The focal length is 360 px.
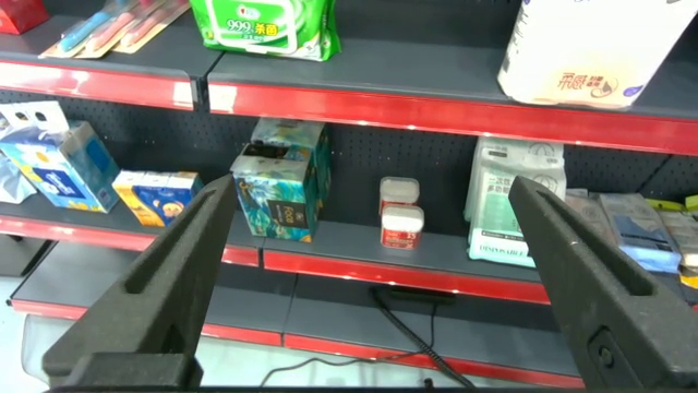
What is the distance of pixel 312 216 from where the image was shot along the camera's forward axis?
2.384 ft

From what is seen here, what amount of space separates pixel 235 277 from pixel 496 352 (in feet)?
2.511

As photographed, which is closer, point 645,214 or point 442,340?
point 645,214

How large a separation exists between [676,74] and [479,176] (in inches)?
13.18

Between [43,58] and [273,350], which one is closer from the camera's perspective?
[43,58]

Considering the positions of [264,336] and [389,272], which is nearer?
[389,272]

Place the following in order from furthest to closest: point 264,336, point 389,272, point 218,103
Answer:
point 264,336, point 389,272, point 218,103

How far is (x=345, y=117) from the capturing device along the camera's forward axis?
1.460 feet

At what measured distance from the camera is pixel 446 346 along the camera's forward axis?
97.9 cm

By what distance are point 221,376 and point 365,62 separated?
2.972 ft

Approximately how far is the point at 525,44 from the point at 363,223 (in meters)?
0.482

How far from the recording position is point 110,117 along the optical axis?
880mm

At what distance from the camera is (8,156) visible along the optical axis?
686mm

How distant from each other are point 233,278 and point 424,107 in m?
0.829

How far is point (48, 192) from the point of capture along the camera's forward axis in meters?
0.750

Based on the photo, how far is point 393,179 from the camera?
0.772 m

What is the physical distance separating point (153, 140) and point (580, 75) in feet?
3.037

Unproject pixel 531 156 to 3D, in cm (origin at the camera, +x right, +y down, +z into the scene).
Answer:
(37.3, -9.7, 74.2)

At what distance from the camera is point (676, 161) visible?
31.03 inches

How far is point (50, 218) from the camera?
76.4cm

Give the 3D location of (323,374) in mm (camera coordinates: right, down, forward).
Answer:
(-77, 469, 980)

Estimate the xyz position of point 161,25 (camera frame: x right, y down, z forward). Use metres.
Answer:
(-0.284, -0.266, 0.530)

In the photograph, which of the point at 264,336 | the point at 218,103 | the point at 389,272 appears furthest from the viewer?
the point at 264,336
